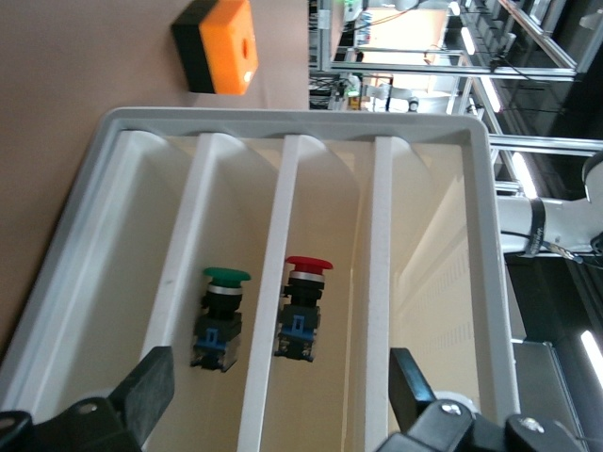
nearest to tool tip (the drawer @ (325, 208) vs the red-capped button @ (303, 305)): red-capped button
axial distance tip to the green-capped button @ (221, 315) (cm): 12.2
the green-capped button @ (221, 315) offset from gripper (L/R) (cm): left 5.5
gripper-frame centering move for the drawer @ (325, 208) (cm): right 3.1, up 6.6
